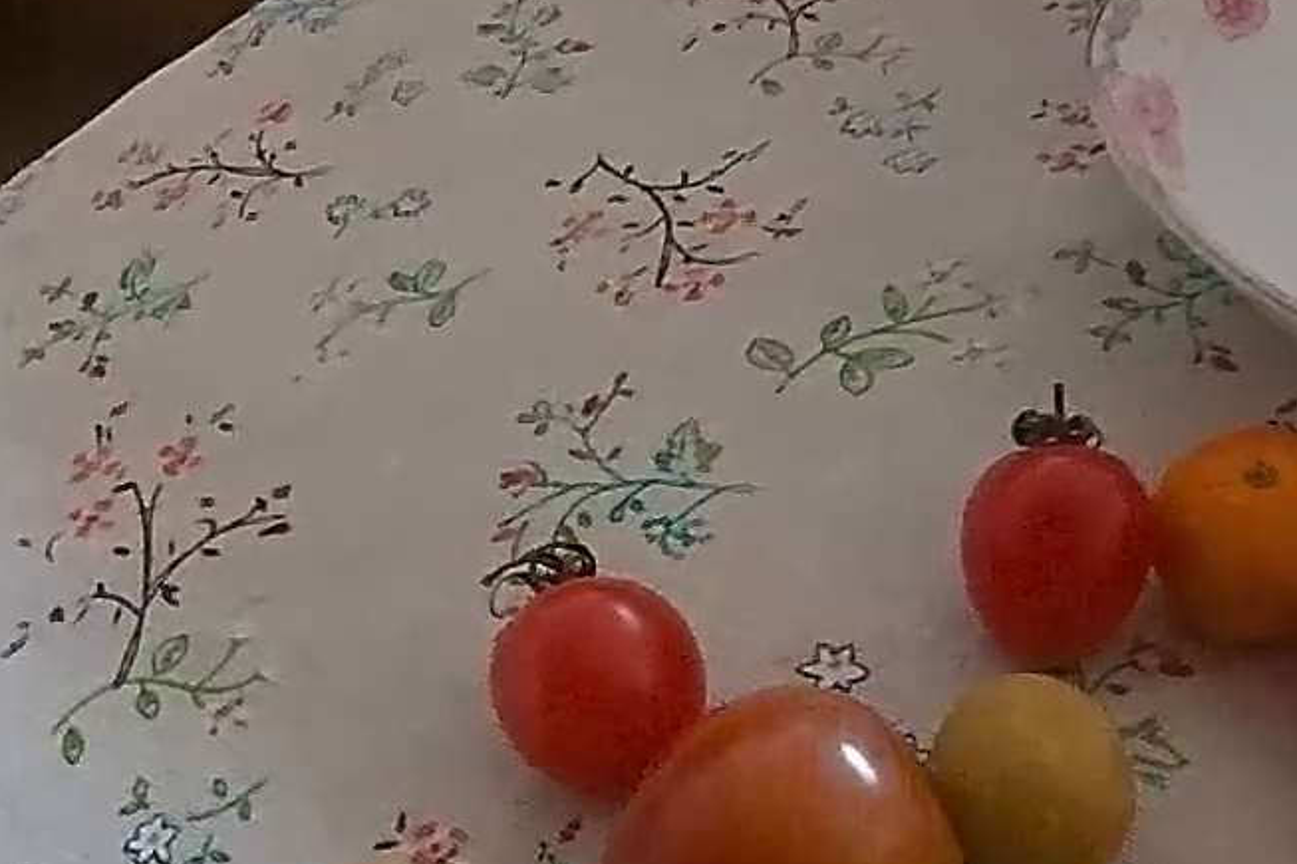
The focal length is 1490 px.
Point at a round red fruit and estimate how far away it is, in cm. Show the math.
Position in the image: (596, 666)
Edge pixels: (510, 743), (650, 591)
Apparent size = √((650 - 510)² + (743 - 591)²) = 207 px
Real size ≈ 2.8 cm
Distance = focal length × real size / apparent size = 1490 × 2.8 / 207 = 20.2 cm
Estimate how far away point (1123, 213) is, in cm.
27.0
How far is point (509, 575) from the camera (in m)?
0.229
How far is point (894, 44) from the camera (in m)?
0.315
